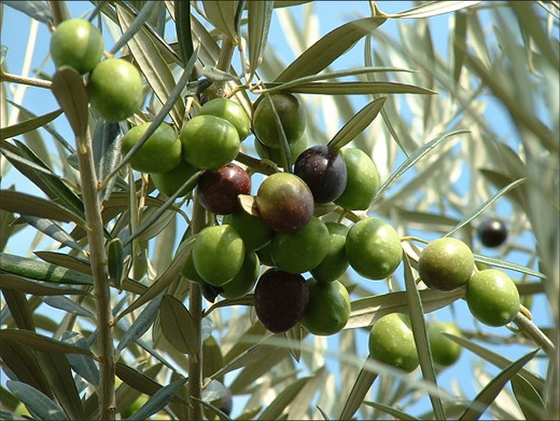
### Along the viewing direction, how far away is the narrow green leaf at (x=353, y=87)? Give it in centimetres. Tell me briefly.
45.1 centimeters from the camera.

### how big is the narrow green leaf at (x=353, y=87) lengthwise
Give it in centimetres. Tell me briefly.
I'd say 5.7 centimeters.

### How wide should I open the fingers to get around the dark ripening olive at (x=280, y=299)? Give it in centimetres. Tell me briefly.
I'd say 1.8 centimeters.

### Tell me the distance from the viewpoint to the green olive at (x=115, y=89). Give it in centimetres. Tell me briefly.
The green olive at (x=115, y=89) sits about 39.6 centimeters away.

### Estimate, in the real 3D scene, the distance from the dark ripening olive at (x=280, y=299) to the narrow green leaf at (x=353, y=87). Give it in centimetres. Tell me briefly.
I get 7.5 centimeters.

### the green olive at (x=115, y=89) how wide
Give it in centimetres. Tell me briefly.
The green olive at (x=115, y=89): about 1.9 centimeters.

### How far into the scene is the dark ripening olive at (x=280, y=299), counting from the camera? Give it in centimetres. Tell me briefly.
44.9 centimeters.

